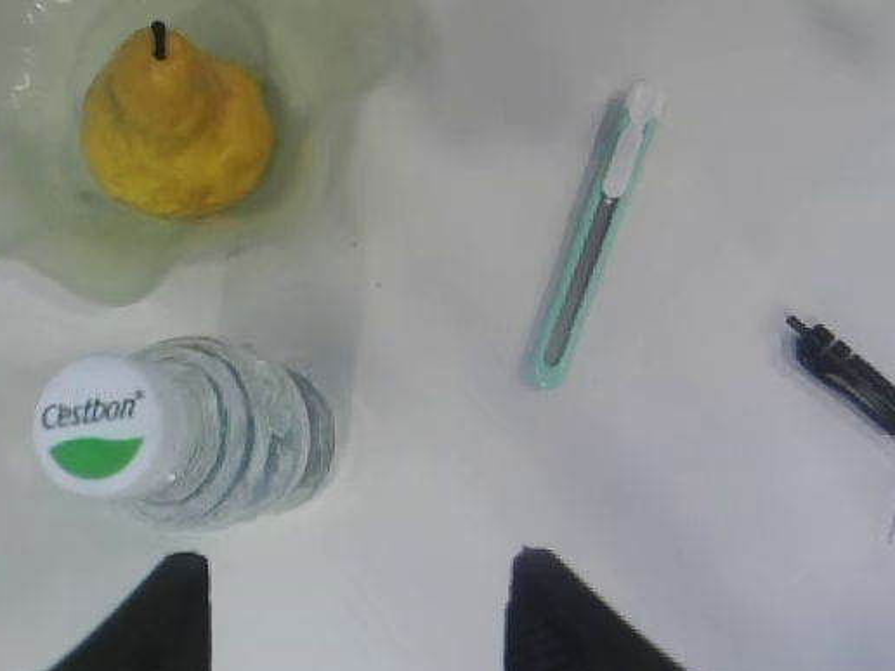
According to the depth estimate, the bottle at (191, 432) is 20.4 cm from the camera.
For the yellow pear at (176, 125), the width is 7.1 cm.
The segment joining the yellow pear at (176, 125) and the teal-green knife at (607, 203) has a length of 17.1 cm.
